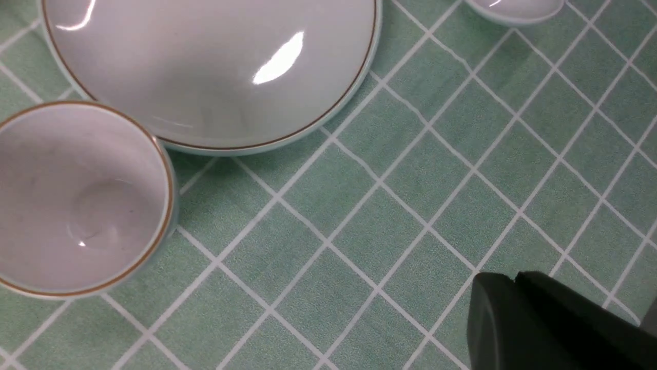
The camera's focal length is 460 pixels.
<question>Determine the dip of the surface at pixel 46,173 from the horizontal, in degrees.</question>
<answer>83°</answer>
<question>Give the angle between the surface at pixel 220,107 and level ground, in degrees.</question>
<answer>6°</answer>
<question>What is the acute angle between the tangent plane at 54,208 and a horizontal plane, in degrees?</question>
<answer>77°</answer>
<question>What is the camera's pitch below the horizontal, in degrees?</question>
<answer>74°</answer>
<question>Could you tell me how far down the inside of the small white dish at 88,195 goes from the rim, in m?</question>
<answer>0.071 m</answer>
